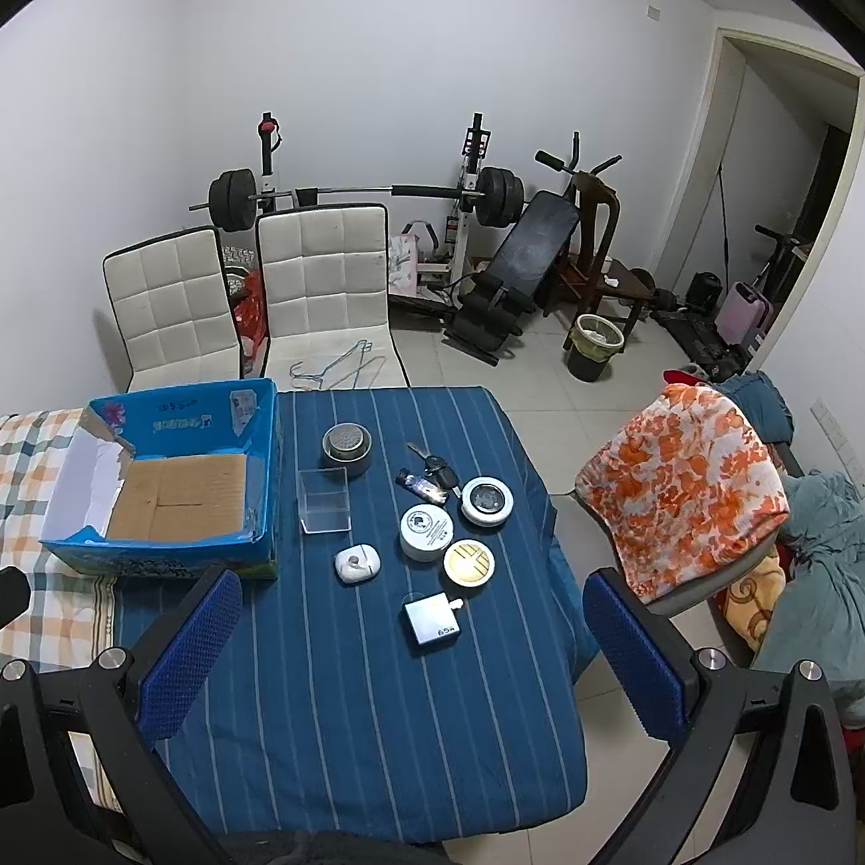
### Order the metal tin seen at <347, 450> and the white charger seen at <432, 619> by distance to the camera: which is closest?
white charger

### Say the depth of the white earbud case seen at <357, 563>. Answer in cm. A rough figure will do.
50

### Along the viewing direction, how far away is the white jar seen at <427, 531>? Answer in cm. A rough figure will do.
52

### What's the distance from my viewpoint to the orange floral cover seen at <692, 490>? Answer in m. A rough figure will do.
0.65

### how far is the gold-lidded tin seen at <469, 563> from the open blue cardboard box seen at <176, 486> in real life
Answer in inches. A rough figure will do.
18

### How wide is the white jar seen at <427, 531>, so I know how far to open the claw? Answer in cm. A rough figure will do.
7

